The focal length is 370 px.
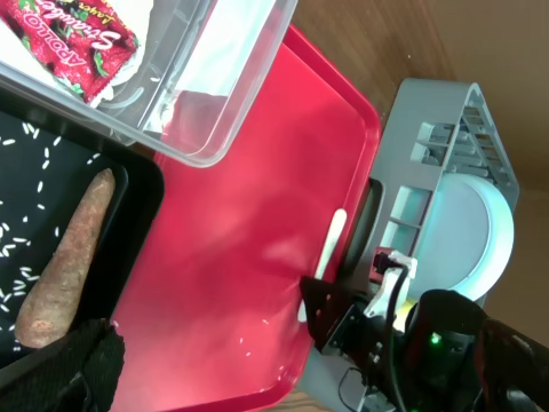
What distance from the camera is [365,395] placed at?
1.451ft

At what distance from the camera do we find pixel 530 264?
0.877 meters

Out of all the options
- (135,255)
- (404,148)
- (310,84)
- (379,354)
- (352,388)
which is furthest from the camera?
(404,148)

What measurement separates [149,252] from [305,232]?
199mm

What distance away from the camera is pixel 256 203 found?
0.389m

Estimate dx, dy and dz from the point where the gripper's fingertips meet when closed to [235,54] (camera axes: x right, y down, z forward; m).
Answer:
(-0.031, -0.134, 0.151)

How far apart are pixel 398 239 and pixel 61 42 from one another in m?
0.413

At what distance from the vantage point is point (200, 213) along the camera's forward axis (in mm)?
345

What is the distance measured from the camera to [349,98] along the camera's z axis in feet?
1.476

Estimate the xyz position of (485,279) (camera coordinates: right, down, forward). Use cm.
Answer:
(23.3, 8.1, 39.2)

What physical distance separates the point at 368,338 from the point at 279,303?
0.413 ft

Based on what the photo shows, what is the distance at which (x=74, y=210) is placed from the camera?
10.68 inches

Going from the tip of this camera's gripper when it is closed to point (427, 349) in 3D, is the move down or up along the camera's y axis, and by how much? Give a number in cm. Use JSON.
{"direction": "down", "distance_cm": 8.2}

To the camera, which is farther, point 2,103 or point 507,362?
point 2,103

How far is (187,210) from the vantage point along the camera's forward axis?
33.5 cm

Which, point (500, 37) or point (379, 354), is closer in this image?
point (379, 354)

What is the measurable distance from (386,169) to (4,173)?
423 mm

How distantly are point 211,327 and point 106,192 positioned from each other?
0.184m

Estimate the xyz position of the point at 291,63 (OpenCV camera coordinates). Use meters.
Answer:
(0.018, -0.146, 0.381)

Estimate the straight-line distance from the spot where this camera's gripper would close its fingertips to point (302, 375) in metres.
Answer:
0.458

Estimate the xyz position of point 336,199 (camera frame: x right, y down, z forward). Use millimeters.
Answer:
(83, -8, 486)

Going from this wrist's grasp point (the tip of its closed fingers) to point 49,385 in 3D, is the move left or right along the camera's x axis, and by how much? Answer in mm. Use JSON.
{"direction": "left", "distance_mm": 48}

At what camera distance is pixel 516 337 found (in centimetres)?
7.6

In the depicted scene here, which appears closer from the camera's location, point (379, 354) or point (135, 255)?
point (135, 255)

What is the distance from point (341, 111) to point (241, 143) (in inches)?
6.15

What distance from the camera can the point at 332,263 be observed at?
0.497 meters

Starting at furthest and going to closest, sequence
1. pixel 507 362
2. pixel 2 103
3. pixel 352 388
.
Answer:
pixel 352 388
pixel 2 103
pixel 507 362
